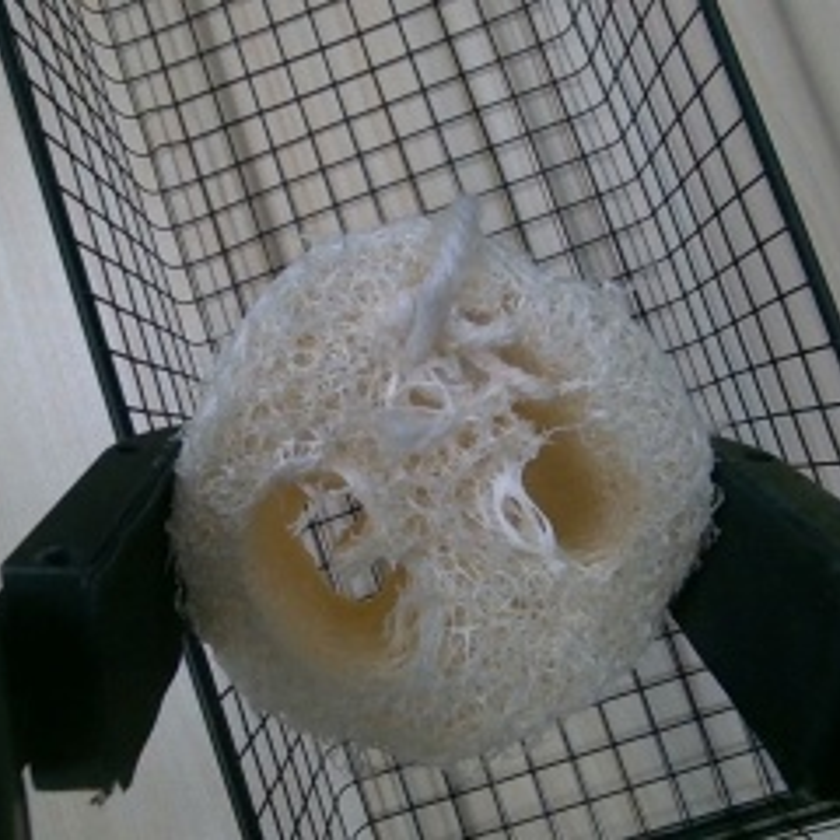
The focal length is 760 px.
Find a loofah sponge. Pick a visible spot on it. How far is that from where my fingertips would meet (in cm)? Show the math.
Where the fingertips would meet: at (416, 464), depth ≈ 11.2 cm
Loofah sponge: at (442, 516), depth ≈ 7.2 cm
Forward = object depth - fingertip depth = 7.2 - 11.2 = -4.0 cm
Right of the fingertips ≈ -0.1 cm
Down from the fingertips ≈ 0.3 cm
Total distance = √(forward² + right² + down²) = √((-4.0)² + (-0.1)² + 0.3²) = 4.0 cm
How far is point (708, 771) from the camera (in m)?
0.221
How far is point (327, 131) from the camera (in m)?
0.243
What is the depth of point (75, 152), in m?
0.253
